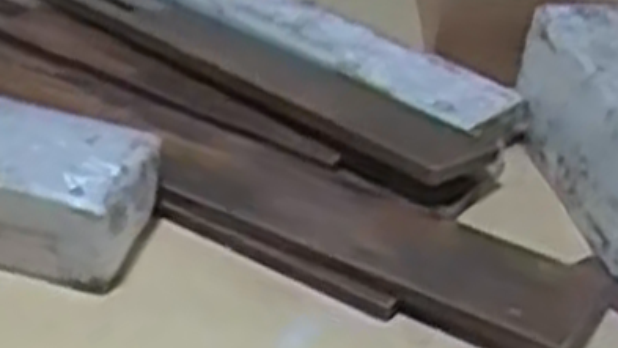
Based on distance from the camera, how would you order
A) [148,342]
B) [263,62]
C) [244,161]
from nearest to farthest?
[148,342]
[244,161]
[263,62]

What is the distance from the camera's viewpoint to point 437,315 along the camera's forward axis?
729 millimetres

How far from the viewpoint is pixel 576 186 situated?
33.68 inches

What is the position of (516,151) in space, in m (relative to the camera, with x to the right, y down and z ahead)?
(0.150, -0.015, 0.918)

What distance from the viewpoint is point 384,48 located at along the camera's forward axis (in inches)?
38.74

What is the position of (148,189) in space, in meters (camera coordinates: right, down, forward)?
(-0.100, 0.010, 0.761)

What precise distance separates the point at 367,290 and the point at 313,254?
43mm

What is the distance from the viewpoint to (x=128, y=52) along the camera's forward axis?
0.913m

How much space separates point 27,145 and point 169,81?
171 mm

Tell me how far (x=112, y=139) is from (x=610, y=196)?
318 millimetres

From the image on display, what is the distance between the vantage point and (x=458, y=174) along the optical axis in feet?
2.659

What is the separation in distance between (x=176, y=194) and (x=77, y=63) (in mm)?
160

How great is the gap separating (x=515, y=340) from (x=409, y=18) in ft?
1.797

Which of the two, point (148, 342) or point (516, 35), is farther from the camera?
point (516, 35)

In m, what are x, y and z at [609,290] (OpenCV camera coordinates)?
(0.184, 0.073, 0.776)

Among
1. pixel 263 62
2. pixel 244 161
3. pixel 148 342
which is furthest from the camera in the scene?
pixel 263 62

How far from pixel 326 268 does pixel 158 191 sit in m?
0.125

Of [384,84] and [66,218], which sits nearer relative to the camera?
[66,218]

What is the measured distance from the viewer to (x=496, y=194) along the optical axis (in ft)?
2.897

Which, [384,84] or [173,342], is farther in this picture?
[384,84]

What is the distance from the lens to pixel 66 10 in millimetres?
970

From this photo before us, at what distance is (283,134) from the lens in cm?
85.7

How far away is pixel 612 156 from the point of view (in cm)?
79.1
